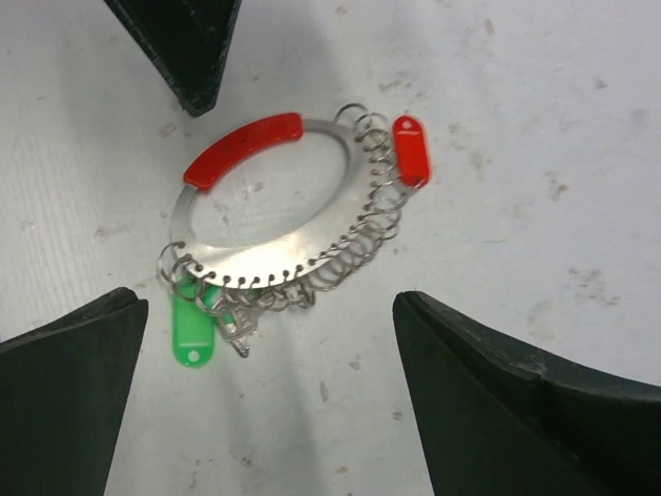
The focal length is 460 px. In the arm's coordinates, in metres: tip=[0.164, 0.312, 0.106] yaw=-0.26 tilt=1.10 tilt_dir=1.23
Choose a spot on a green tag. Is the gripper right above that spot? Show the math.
Green tag: at (194, 323)
Spot straight below the gripper: (240, 317)
Offset right in the image ≈ -0.025 m
Offset up in the image ≈ -0.004 m
Image right, in the arm's axes = (cos(yaw), sin(yaw)) = (cos(-0.26), sin(-0.26)) = (0.966, -0.257)
Image up, in the arm's axes = (-sin(yaw), cos(yaw)) = (0.257, 0.966)
Move = offset right × image right + offset up × image up = -0.025 × (0.966, -0.257) + (-0.004) × (0.257, 0.966) = (-0.025, 0.003) m
New position = tip + move = (0.164, 0.312) + (-0.025, 0.003) = (0.139, 0.315) m
Distance to move = √((-0.025)² + 0.003²) = 0.025 m
Lined up (within 0.02 m)? 0.025 ≥ 0.02, so no
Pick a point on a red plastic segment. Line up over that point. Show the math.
Red plastic segment: at (274, 130)
Spot straight below the gripper: (240, 317)
Offset right in the image ≈ 0.018 m
Offset up in the image ≈ 0.110 m
Image right, in the arm's axes = (cos(yaw), sin(yaw)) = (cos(-0.26), sin(-0.26)) = (0.966, -0.257)
Image up, in the arm's axes = (-sin(yaw), cos(yaw)) = (0.257, 0.966)
Move = offset right × image right + offset up × image up = 0.018 × (0.966, -0.257) + 0.110 × (0.257, 0.966) = (0.046, 0.102) m
New position = tip + move = (0.164, 0.312) + (0.046, 0.102) = (0.210, 0.414) m
Distance to move = √(0.046² + 0.102²) = 0.112 m
Lined up before the move (within 0.02 m)? 0.112 ≥ 0.02, so no
